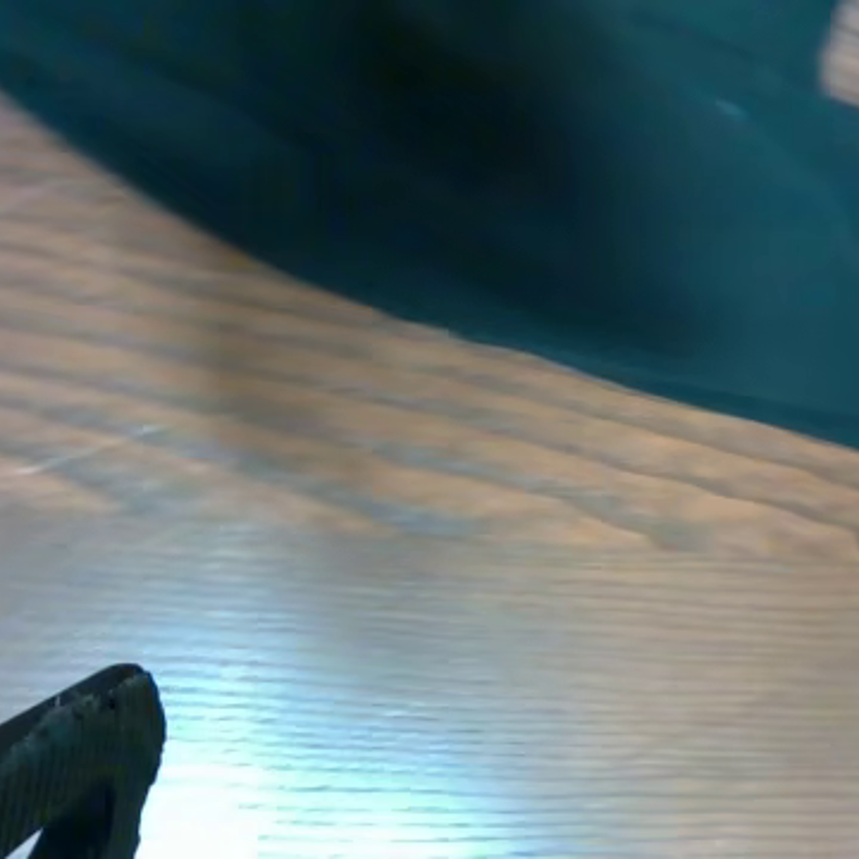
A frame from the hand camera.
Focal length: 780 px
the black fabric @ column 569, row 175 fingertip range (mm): 197
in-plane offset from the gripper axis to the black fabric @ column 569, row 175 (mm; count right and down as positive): [13, -36]
